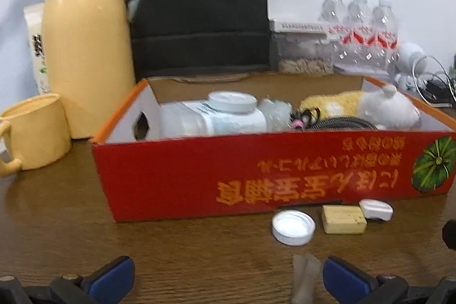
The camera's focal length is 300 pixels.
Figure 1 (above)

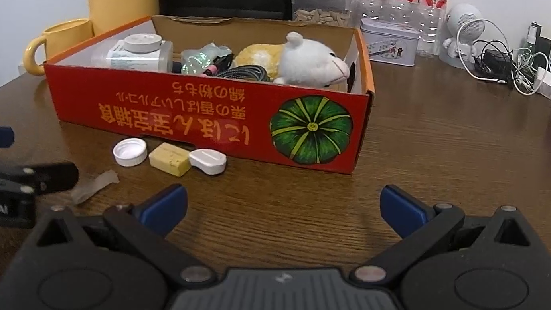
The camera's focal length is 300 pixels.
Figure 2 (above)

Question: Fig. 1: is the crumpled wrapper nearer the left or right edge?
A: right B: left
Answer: A

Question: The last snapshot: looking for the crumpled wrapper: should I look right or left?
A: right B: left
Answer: B

